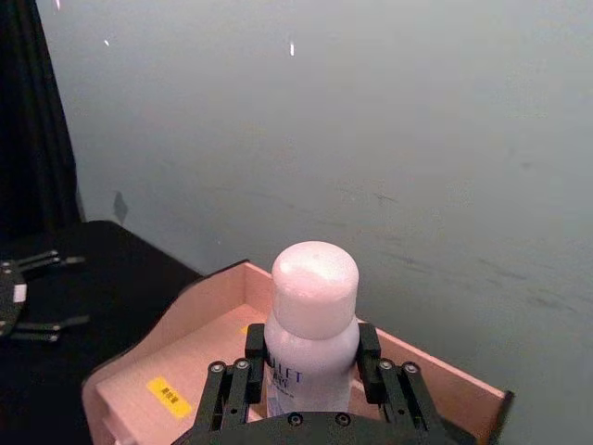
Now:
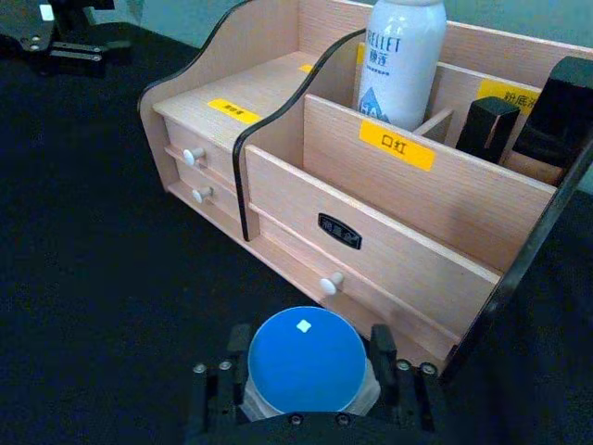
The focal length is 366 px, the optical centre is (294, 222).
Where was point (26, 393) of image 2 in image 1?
out of view
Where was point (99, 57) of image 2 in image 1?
[56, 336]
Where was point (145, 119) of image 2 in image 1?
[86, 398]
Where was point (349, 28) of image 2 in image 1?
hidden
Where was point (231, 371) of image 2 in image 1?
on the gripper
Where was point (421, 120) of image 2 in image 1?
hidden
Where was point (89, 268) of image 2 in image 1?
out of view
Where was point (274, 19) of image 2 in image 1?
[222, 287]
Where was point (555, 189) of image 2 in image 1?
out of view
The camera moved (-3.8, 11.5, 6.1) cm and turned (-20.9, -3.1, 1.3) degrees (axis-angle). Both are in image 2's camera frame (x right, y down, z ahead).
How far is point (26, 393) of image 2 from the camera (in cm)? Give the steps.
In image 1: out of view, so can't triangulate
Depth ≈ 21.2 cm
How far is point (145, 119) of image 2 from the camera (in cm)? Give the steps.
In image 1: (86, 398)
Lens distortion: small
With the camera's turn undone = (86, 398) rotated by (20.9, 3.1, -1.3) degrees = (132, 254)
Parallax in y = 254 − 119 = 135 px
Pixels from centre = 254 − 222 = 32 px
Depth = (focal length × move down − pixels from centre × move ahead) / parallax = (366 × 11.5 − 32 × 6.1) / 135 = (4209 − 195.2) / 135 = 4013.8 / 135 = 29.7 cm
